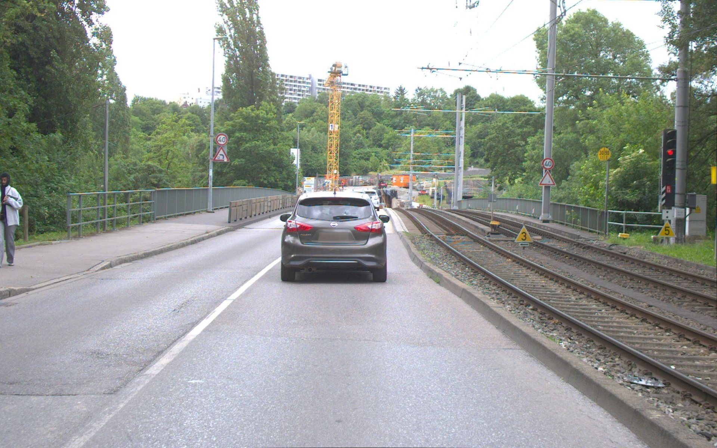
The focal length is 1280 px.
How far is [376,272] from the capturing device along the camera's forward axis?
68.3ft

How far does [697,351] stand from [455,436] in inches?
322

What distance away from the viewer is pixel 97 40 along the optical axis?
44.4 metres

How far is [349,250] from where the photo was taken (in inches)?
793

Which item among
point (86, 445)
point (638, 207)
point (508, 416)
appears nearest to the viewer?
point (86, 445)

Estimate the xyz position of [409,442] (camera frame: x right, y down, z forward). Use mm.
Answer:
(330, 1358, 7856)

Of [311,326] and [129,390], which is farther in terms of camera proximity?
[311,326]

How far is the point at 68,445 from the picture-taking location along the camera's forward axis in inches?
308

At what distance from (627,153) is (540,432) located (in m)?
44.1

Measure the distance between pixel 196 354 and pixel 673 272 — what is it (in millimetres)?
19501

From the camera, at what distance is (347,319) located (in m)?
15.1

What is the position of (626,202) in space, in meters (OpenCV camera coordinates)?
(10.18, -0.63, 48.10)

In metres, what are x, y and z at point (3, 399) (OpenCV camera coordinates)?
(-2.62, 1.33, 9.49)

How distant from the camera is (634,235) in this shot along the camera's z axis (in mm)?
43726

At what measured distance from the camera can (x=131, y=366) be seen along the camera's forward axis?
11.3m

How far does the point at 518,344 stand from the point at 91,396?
476 centimetres

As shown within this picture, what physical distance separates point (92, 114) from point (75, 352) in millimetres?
34554

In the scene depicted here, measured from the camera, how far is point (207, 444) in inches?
312

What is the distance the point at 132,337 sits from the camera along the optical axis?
13.4m

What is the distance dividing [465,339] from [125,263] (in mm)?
13420

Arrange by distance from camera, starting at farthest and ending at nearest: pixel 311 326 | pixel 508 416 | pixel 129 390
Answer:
pixel 311 326, pixel 129 390, pixel 508 416

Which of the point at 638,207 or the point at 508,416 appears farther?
the point at 638,207

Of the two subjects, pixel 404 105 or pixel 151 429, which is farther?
pixel 404 105
